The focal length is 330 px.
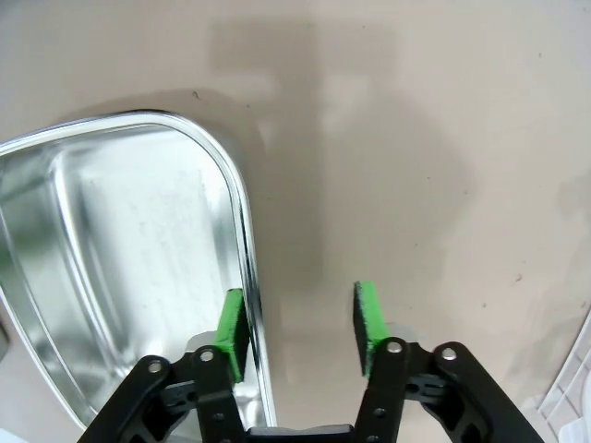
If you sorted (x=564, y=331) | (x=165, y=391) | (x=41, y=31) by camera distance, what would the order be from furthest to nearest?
(x=564, y=331), (x=41, y=31), (x=165, y=391)

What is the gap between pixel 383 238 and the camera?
0.16 metres

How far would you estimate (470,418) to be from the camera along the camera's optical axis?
74 mm

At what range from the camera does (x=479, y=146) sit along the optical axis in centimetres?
13.7

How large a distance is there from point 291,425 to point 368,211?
0.549ft

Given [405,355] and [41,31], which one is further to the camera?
[41,31]

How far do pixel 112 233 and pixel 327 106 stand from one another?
0.409 feet

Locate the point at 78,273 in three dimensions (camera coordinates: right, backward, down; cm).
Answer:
(-12.9, -16.8, 2.6)

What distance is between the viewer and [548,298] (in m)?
0.17

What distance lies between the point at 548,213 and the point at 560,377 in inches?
6.71

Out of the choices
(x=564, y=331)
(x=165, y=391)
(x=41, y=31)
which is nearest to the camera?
(x=165, y=391)

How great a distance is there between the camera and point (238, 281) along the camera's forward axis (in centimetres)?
16.8

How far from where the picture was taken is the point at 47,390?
22.6 cm

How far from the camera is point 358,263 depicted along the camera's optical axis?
0.530ft

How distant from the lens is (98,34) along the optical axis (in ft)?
0.39

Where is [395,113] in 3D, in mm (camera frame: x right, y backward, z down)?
(42, -133, -49)

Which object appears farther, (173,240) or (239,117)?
(173,240)

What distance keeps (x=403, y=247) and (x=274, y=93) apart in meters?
0.09

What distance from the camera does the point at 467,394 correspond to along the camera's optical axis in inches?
3.06

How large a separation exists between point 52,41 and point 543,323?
0.34 meters

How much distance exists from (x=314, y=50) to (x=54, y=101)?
0.13m

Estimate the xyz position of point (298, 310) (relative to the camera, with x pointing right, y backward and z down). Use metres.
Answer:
(0.001, -0.174, 0.043)

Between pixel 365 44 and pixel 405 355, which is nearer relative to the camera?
pixel 405 355
